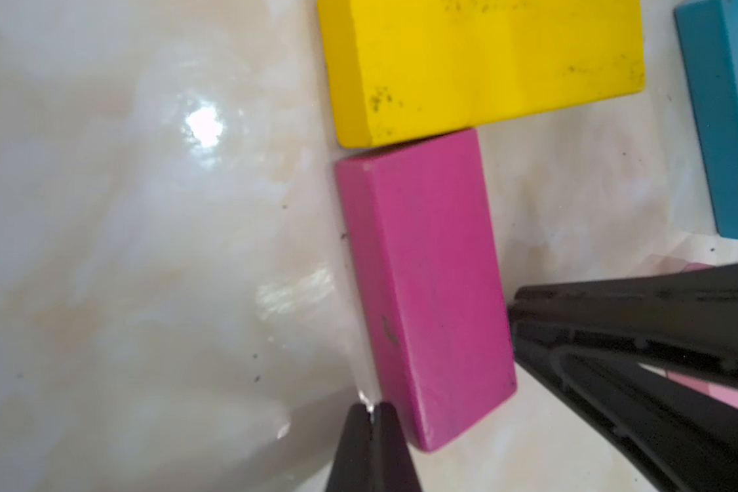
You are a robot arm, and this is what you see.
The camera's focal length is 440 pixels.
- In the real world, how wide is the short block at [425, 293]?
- Around 3.1 cm.
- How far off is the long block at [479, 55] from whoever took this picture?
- Around 9.2 cm.
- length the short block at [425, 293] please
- Around 5.9 cm.
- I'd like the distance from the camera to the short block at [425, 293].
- Around 8.8 cm.
